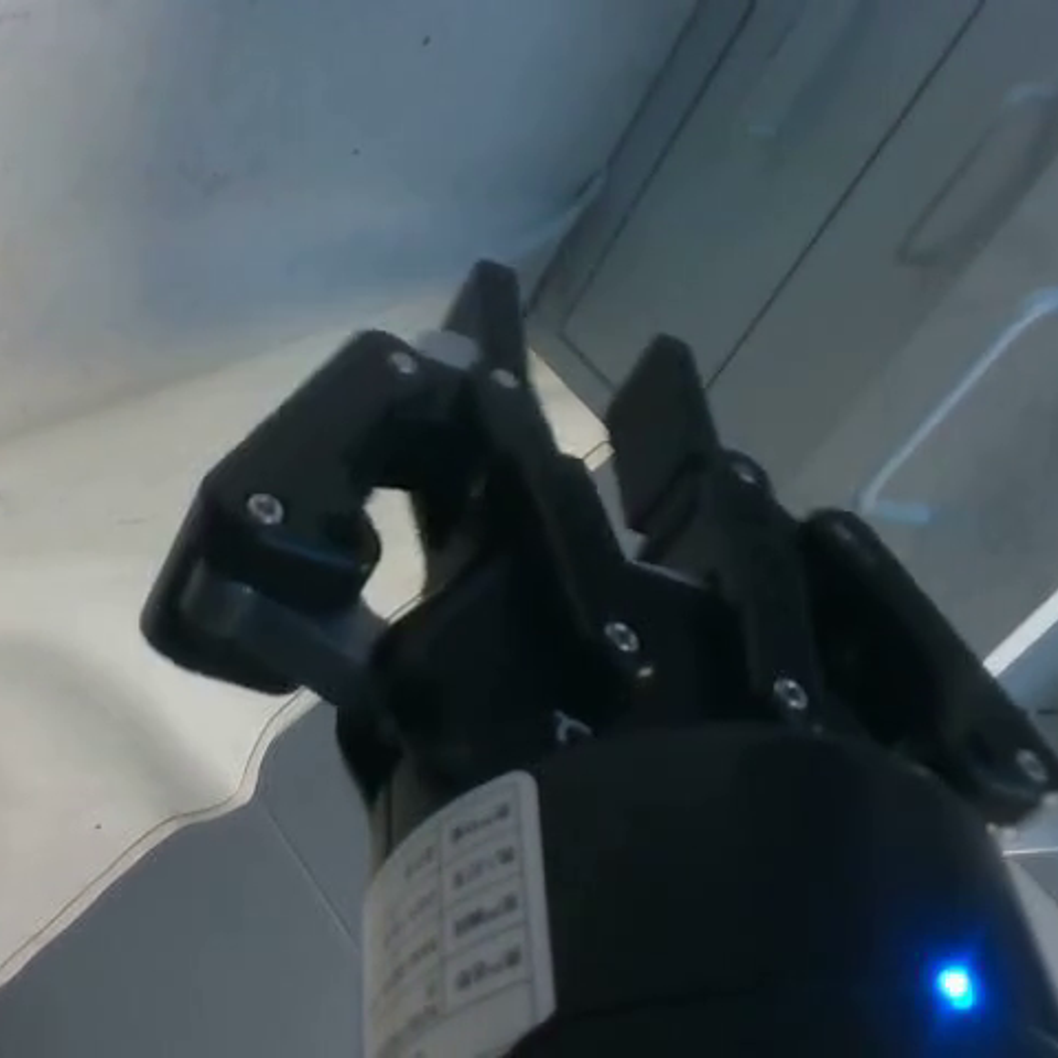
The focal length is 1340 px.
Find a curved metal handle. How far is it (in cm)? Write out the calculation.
Location: (1039, 109)
Edges: (962, 160), (1019, 202)
Span in pixels = sqrt((1019 - 962)^2 + (202 - 160)^2) = 71 px
True span ≈ 2.4 cm
Depth = focal length * true span / span in pixels = 1340 * 2.4 / 71 = 45.3 cm
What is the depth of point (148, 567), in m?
0.587
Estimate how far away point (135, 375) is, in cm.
48.6
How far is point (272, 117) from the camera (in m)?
0.434
